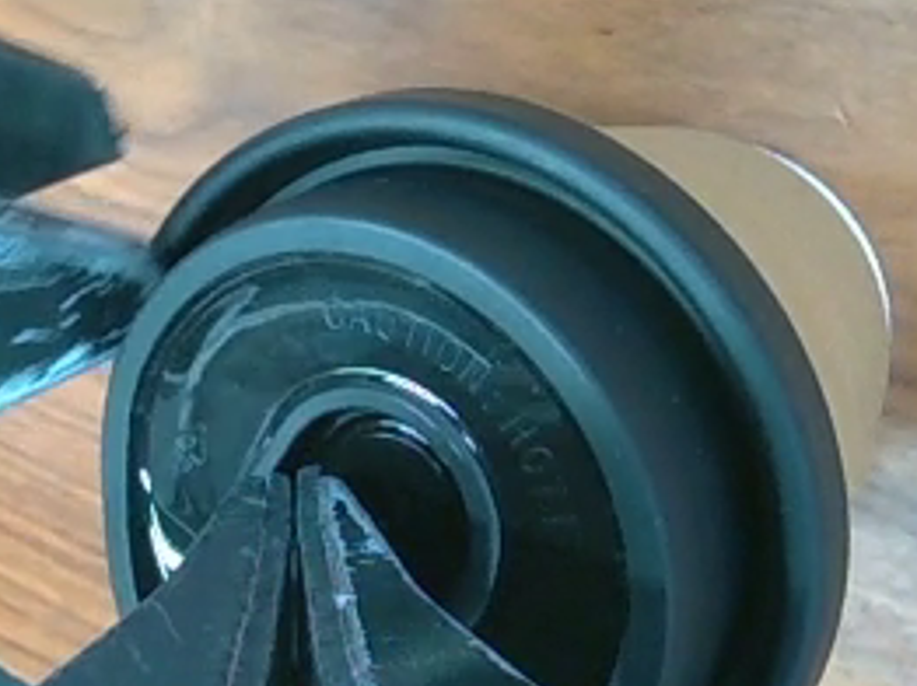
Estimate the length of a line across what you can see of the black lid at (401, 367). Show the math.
Real span ~ 7.4 cm
Opposite edges: (148, 295), (848, 495)
Span in the image = sqrt((848 - 148)**2 + (495 - 295)**2) = 728 px
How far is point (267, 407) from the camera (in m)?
0.147
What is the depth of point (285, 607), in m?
0.115
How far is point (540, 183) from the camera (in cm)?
13.8
